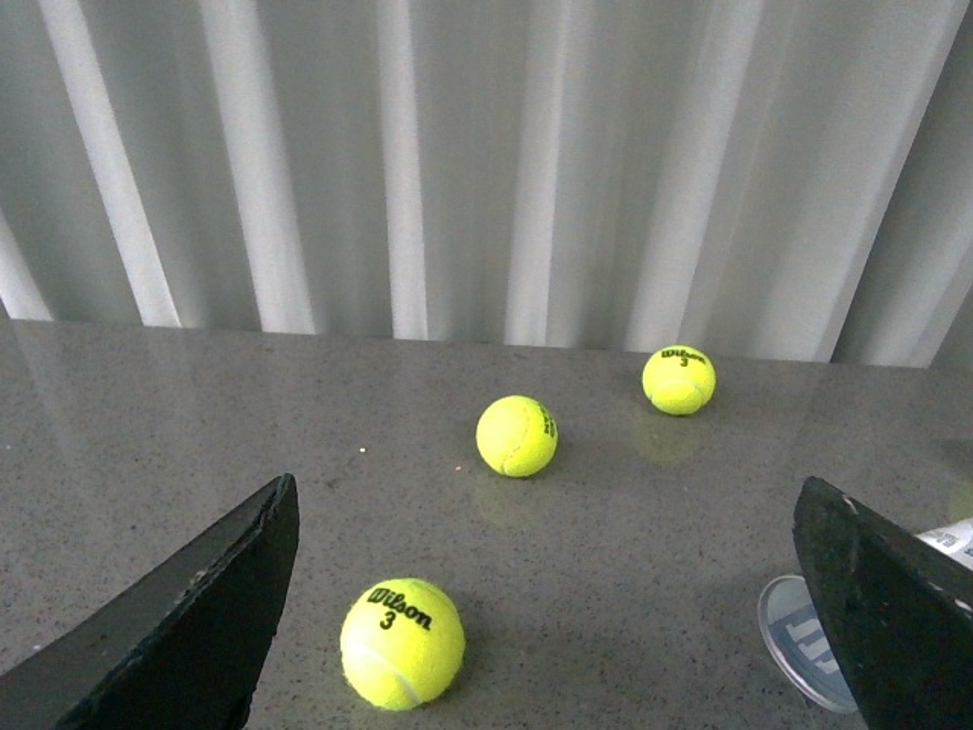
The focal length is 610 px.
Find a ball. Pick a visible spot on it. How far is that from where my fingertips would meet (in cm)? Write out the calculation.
Where the fingertips would meet: pixel (539, 501), depth: about 10.2 cm
Ball: pixel (403, 639), depth: about 30.9 cm
Forward = object depth - fingertip depth = 30.9 - 10.2 = 20.7 cm
Right of the fingertips: about -5.1 cm
Down from the fingertips: about 11.4 cm
Total distance = sqrt(forward^2 + right^2 + down^2) = sqrt(20.7^2 + (-5.1)^2 + 11.4^2) = 24.2 cm
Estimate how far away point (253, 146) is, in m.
0.579
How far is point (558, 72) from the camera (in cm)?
54.2
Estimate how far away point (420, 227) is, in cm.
62.1
